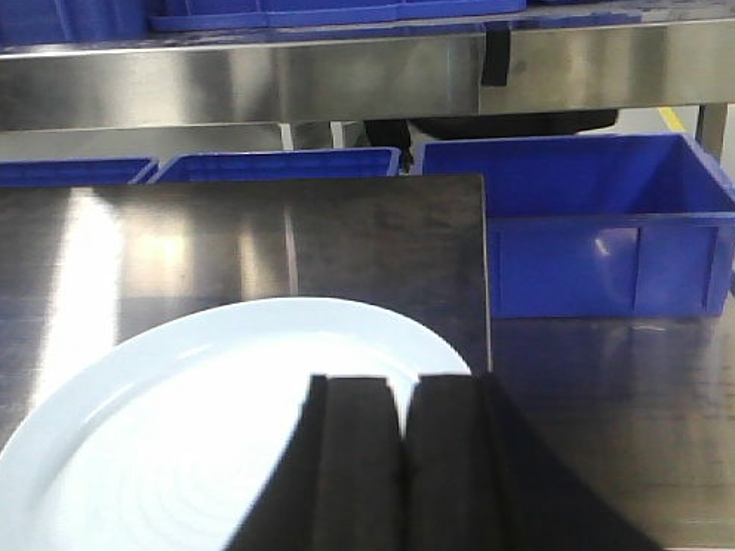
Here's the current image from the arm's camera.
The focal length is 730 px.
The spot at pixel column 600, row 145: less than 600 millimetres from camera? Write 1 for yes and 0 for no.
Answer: 0
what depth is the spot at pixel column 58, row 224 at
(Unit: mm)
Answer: It's 541 millimetres away.
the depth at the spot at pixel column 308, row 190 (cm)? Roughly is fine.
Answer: About 55 centimetres from the camera.
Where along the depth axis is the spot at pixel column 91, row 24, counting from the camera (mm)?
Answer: Depth: 612 millimetres.
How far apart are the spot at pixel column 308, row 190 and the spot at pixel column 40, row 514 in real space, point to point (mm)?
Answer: Around 315 millimetres.
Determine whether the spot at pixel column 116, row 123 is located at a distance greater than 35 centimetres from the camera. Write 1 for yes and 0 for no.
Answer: 1
